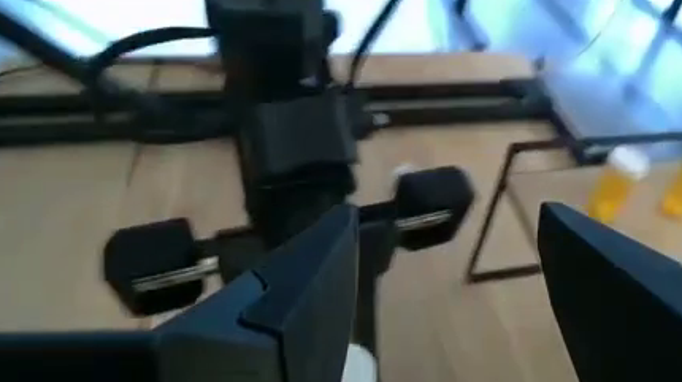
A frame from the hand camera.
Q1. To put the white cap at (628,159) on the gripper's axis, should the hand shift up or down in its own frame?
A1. Down

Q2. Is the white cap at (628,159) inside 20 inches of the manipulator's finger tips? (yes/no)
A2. Yes

